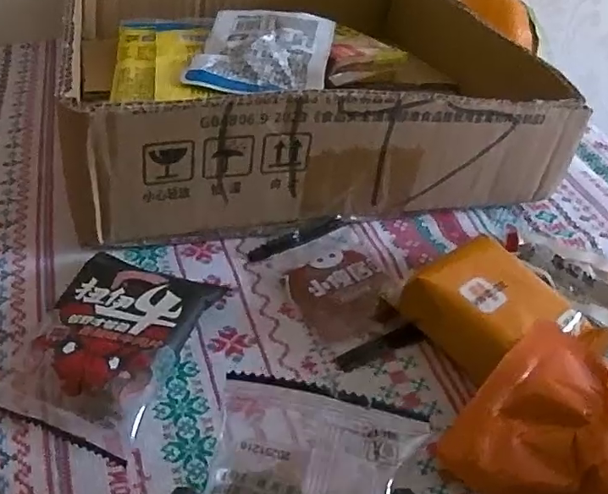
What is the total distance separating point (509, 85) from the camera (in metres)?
0.366

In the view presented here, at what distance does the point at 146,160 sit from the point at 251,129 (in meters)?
0.043

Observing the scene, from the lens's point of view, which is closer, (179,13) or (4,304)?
(4,304)

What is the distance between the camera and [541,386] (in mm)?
193

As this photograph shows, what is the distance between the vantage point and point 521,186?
0.321 m

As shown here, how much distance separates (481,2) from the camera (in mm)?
468

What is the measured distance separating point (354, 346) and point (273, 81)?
0.169m

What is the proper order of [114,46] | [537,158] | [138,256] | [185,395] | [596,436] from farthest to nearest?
[114,46] → [537,158] → [138,256] → [185,395] → [596,436]

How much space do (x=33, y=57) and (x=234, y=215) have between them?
26.4 cm

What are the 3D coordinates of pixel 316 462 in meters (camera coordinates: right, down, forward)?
(0.003, 0.051, 0.145)

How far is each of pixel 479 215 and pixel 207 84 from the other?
0.526ft

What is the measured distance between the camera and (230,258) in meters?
0.275

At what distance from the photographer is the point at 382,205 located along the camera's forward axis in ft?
0.983

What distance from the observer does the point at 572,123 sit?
30.0 centimetres

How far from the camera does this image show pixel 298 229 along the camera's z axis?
0.942ft

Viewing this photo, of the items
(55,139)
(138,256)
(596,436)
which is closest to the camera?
(596,436)

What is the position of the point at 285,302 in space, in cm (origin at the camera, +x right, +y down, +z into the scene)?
(-0.7, 2.2, 25.6)

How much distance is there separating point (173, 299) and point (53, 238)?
3.23 inches

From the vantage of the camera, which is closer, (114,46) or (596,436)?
(596,436)

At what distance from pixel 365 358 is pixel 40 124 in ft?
0.800

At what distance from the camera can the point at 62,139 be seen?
0.765 feet

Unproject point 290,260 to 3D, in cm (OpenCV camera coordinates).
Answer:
(-0.6, 0.6, 27.2)

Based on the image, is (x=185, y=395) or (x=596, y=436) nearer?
(x=596, y=436)
